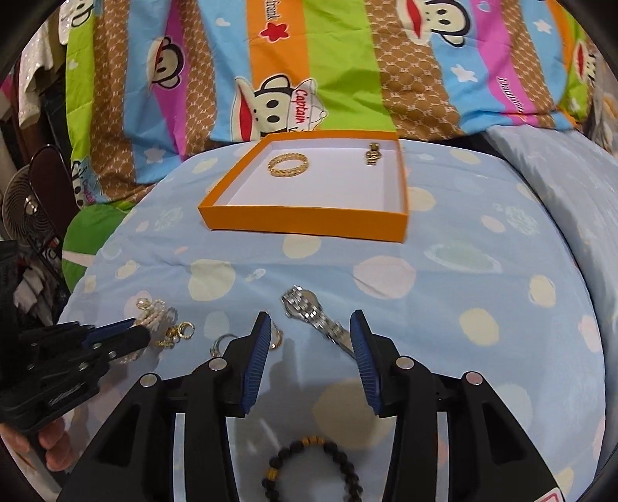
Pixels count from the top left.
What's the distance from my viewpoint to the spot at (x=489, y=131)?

~31 cm

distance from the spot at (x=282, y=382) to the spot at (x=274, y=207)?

~15 cm

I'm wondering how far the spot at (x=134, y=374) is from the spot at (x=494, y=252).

~35 cm

